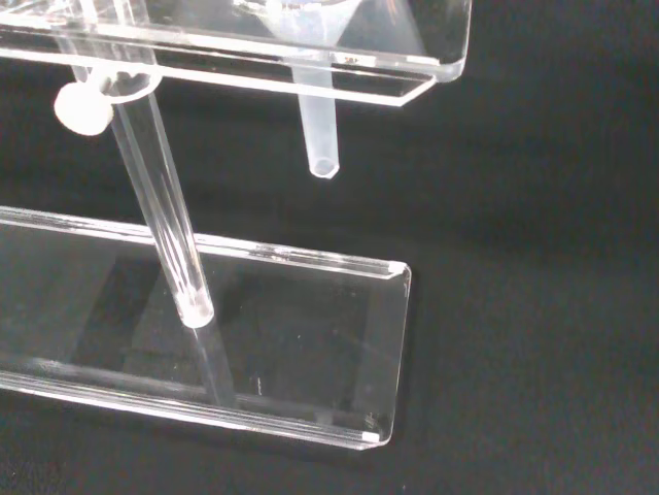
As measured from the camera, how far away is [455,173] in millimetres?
369

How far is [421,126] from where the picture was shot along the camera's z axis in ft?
1.293

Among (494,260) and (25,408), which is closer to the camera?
(25,408)

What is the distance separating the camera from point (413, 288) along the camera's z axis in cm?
31.9

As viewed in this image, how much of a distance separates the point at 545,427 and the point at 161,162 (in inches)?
7.64

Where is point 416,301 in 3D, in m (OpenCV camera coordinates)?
(0.042, 0.027, 0.314)

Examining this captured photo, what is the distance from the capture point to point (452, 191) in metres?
0.360

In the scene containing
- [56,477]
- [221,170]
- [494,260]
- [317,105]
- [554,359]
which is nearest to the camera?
[317,105]

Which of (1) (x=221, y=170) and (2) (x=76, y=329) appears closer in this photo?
(2) (x=76, y=329)

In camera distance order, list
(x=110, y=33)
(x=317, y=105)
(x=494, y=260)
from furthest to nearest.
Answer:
1. (x=494, y=260)
2. (x=317, y=105)
3. (x=110, y=33)

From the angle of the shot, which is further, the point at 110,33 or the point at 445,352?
the point at 445,352

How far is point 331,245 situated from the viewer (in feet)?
1.101

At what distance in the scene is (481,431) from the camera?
27.3 cm

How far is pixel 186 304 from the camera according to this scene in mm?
283

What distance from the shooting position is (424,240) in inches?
13.30

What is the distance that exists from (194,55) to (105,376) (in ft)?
0.630

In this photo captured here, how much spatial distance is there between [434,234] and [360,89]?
0.212m

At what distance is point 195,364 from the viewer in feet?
0.947

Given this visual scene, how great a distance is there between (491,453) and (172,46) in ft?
0.691

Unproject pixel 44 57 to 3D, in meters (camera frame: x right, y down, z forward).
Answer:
(-0.065, -0.043, 0.143)

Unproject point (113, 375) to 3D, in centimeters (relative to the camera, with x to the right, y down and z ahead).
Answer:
(-9.8, 5.7, 28.5)

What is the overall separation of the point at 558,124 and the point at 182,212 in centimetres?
25.9

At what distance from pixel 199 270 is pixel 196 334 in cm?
3.9
